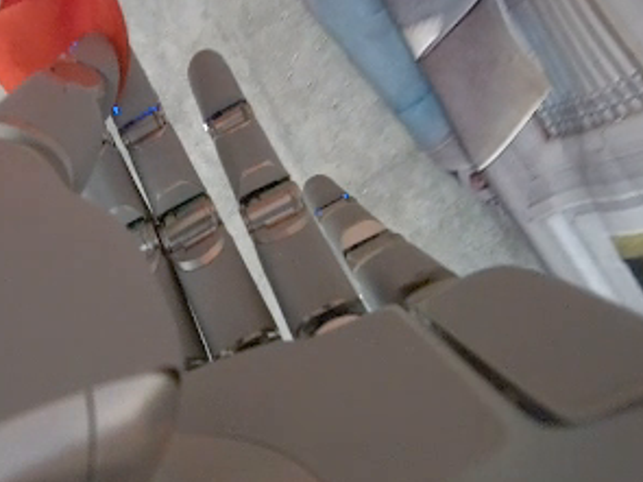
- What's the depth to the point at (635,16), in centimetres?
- ~54.6 centimetres.
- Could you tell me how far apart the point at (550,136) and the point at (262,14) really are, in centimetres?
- ~38.9 centimetres.
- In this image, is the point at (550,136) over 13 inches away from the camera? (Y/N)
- Y.
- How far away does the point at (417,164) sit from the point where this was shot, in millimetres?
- ~806 millimetres.
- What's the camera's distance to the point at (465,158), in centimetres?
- ~74.9 centimetres.
